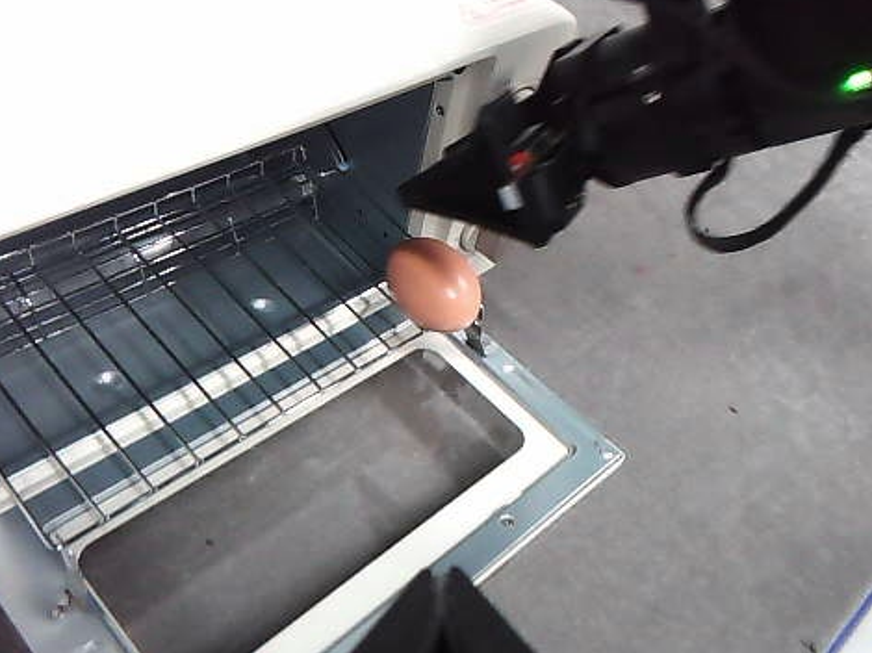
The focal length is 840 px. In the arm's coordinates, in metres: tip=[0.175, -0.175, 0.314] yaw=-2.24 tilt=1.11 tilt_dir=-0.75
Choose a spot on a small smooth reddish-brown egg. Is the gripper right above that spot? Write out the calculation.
Small smooth reddish-brown egg: pixel (435, 284)
Going straight down, the gripper lands: below the image
Offset right in the image ≈ 0.019 m
Offset up in the image ≈ 0.258 m
Image right, in the arm's axes = (cos(yaw), sin(yaw)) = (cos(-2.24), sin(-2.24)) = (-0.620, -0.784)
Image up, in the arm's axes = (-sin(yaw), cos(yaw)) = (0.784, -0.620)
Move = offset right × image right + offset up × image up = 0.019 × (-0.620, -0.784) + 0.258 × (0.784, -0.620) = (0.190, -0.175) m
Target = tip + move = (0.175, -0.175) + (0.190, -0.175) = (0.365, -0.350) m
Distance to move = √(0.190² + (-0.175)²) = 0.258 m
Lined up (within 0.02 m)? 0.258 ≥ 0.02, so no
